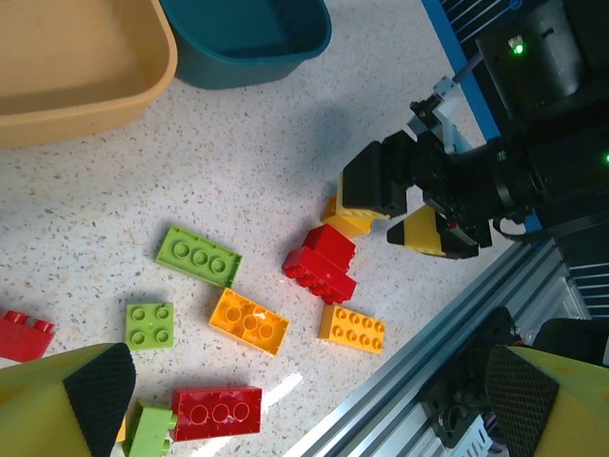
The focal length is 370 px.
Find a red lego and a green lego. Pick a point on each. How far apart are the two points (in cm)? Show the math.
Red lego: pixel (210, 413), depth ≈ 26.7 cm
Green lego: pixel (186, 252), depth ≈ 29.6 cm
Offset across the image ≈ 11.8 cm
Depth offset = 29.6 - 26.7 = 2.9 cm
Straight-line distance = √(offset across the image² + depth offset²) = √(11.8² + 2.9²) = 12.2 cm
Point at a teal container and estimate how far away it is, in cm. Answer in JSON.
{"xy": [235, 43], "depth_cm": 37.1}
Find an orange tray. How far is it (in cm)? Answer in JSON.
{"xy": [86, 62], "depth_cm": 29.2}
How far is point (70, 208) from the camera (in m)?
0.268
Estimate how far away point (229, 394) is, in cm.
27.6
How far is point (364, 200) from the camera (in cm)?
28.2
